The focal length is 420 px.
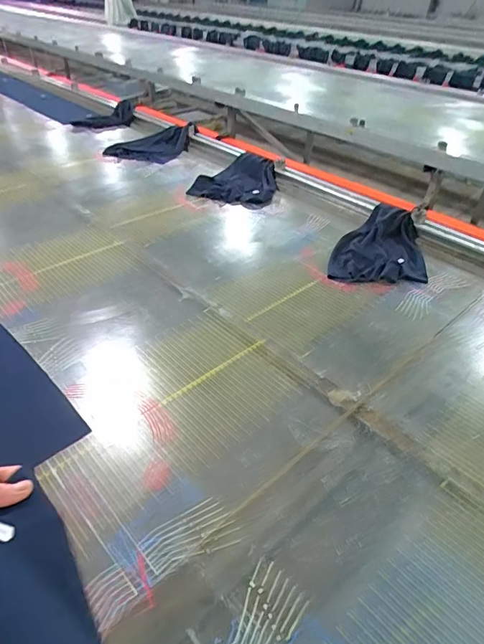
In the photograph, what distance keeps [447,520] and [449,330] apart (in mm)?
417

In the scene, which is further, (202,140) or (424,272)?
(202,140)

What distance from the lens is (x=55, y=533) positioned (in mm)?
391

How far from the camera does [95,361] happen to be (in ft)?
2.396

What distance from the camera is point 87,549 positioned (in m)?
0.496

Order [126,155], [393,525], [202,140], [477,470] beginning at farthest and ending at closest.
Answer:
[202,140], [126,155], [477,470], [393,525]

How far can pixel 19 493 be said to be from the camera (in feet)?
1.315

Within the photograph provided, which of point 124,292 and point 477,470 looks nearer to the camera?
point 477,470

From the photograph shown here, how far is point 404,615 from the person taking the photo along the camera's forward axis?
1.494 feet

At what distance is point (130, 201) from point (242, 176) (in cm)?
38.7

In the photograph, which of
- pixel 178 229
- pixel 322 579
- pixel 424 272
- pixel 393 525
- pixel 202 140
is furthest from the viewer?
pixel 202 140

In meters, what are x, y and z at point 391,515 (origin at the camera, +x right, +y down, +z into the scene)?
(0.190, 0.247, 0.539)

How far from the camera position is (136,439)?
0.614m

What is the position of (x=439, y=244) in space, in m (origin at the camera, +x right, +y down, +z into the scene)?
(0.521, -0.205, 1.116)

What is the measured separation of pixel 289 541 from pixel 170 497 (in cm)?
15.9

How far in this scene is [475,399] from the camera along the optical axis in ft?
2.321

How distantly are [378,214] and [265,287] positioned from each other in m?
0.472

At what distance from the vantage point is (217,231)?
3.642 feet

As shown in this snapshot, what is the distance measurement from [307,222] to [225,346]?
58.7cm

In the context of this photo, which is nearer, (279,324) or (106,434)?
(106,434)

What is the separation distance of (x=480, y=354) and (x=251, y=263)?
1.696ft

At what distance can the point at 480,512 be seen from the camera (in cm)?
55.2

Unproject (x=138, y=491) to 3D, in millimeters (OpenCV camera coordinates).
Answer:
(-136, 222, 555)
